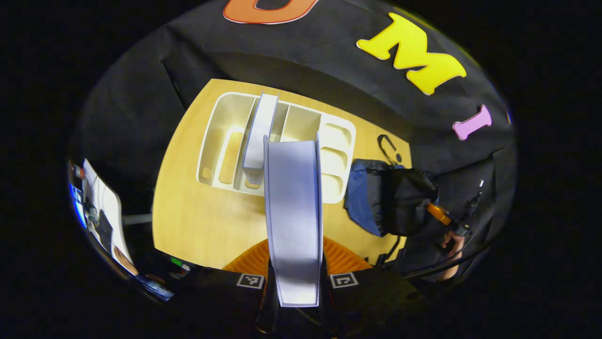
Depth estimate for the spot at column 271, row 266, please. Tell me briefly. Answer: Depth: 0.086 m.
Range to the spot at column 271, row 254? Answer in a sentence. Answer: It's about 0.093 m away.
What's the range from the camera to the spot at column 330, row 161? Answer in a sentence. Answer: It's roughly 0.352 m from the lens.
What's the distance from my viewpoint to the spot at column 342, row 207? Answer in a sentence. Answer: It's about 0.520 m away.
